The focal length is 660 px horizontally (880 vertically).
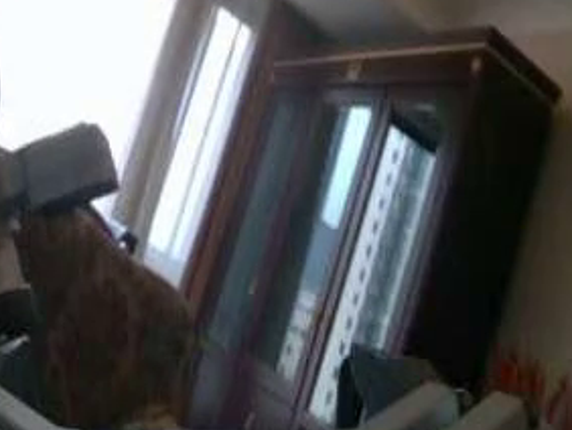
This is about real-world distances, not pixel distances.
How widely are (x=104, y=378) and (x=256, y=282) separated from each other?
5.506 ft

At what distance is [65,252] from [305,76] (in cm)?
206.6

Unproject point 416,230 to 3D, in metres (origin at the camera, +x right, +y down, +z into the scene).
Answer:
(0.462, 0.036, 2.592)

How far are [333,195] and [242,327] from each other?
703 mm

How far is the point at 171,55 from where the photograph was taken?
3821 millimetres

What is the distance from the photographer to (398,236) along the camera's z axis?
2696 mm

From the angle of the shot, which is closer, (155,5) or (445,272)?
(445,272)

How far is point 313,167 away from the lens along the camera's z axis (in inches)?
129.00

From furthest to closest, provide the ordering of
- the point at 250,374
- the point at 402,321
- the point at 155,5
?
the point at 155,5 → the point at 250,374 → the point at 402,321

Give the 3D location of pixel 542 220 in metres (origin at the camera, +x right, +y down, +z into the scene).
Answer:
(0.946, 0.005, 2.755)

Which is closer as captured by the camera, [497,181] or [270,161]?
[497,181]

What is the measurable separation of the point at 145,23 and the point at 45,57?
63.0 cm

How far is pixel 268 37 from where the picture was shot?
4.050 metres

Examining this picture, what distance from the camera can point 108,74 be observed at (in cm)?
379.1

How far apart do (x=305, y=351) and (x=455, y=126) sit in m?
0.915

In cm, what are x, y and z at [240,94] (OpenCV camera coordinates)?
(-28.6, -54.8, 399.0)

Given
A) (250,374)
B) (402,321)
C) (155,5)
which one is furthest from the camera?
(155,5)

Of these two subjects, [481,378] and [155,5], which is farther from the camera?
[155,5]

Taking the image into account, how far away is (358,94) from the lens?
124.36 inches

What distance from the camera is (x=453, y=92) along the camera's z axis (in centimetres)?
266.6

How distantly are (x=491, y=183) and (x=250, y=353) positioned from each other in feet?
4.076

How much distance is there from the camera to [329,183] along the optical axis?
10.274ft

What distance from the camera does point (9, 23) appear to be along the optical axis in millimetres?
3456
